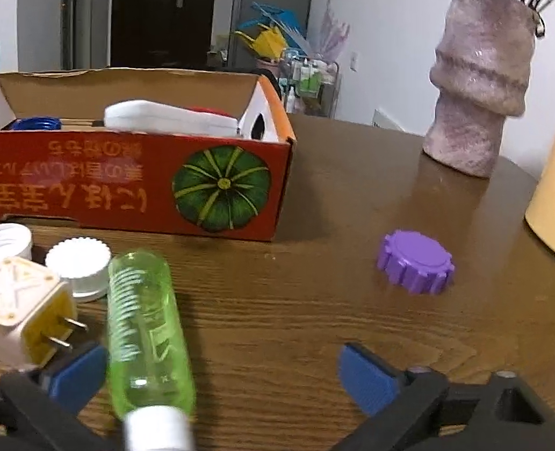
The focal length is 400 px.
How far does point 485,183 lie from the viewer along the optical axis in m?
0.463

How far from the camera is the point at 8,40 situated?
1960 mm

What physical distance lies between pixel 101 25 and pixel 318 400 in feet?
14.955

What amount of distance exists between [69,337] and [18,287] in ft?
0.113

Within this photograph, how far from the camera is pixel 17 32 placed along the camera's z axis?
1.982 metres

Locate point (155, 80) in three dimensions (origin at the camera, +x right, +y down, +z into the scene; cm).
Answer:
(-12.8, -15.9, 39.9)

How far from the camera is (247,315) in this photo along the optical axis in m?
0.202

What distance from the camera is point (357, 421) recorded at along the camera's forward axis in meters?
0.156

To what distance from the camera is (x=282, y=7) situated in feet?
8.435

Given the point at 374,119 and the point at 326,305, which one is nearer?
the point at 326,305

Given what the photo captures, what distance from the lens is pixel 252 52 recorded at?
255.2 cm

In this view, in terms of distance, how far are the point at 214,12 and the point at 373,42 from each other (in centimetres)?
318.6

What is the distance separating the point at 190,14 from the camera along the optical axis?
155.96 inches

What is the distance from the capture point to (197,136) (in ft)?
0.713

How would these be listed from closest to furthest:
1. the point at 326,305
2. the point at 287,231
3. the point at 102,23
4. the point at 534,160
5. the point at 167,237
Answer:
the point at 326,305 < the point at 167,237 < the point at 287,231 < the point at 534,160 < the point at 102,23

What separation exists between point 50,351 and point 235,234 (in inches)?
5.42

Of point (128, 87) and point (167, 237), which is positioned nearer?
point (167, 237)

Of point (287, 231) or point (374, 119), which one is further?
point (374, 119)

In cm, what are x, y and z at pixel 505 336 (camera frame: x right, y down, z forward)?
(14.9, 6.7, 22.0)

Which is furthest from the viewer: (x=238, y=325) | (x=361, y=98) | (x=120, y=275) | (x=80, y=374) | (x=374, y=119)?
(x=361, y=98)

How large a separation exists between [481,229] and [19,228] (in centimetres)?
37.4

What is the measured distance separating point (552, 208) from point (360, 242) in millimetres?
230

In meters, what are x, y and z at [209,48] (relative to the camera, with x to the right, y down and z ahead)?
(-0.717, -2.031, 4.205)
